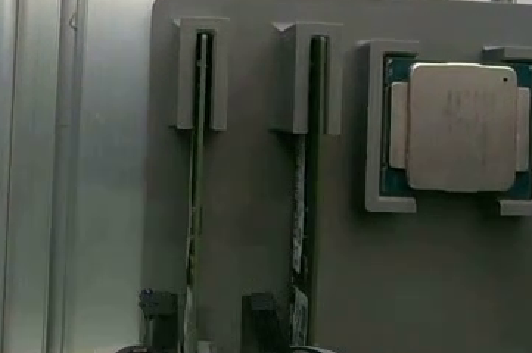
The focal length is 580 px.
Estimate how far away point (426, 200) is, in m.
0.205
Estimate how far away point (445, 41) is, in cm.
20.7
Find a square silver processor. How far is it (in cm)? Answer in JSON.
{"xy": [463, 105], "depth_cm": 19.3}
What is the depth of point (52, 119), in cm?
20.2
